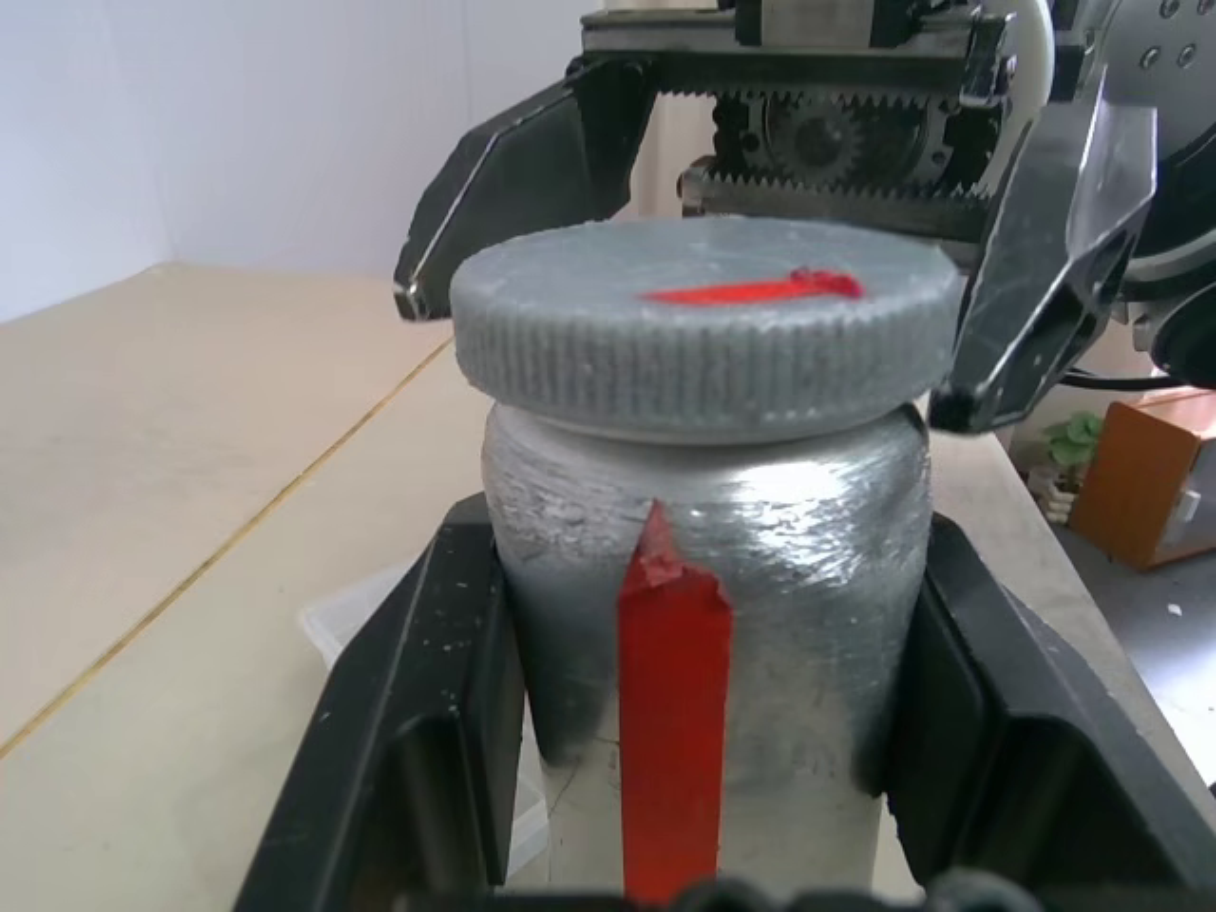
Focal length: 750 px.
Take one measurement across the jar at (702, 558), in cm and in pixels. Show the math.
Physical span ≈ 3.8 cm
Opposite edges: (504, 564), (924, 552)
Span in the image = √((924 - 504)² + (564 - 552)²) = 420 px
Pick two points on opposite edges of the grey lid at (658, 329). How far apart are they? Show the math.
Physical span ≈ 4.2 cm
Opposite edges: (455, 329), (954, 329)
Span in the image = 954 - 455 = 499 px
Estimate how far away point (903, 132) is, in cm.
11.9
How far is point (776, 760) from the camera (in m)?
0.069
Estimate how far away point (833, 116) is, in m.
0.125
